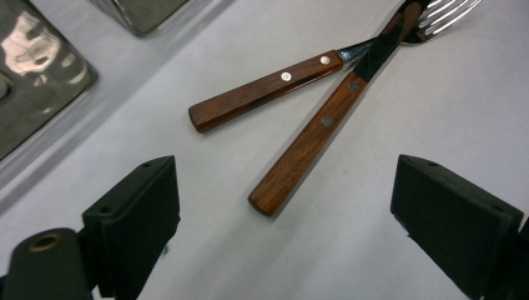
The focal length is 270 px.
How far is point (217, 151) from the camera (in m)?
0.159
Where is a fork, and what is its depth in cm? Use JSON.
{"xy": [443, 11], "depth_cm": 18.9}
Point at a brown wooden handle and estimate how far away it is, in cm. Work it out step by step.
Pixel: (221, 109)
Edges: (193, 121), (337, 55)
Size in pixels = √((337 - 193)² + (121 - 55)²) = 158 px
Real size ≈ 9.6 cm
Distance from the camera = focal length × real size / size in pixels = 270 × 9.6 / 158 = 16.4 cm
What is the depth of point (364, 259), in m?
0.140
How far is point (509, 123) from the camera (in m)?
0.162
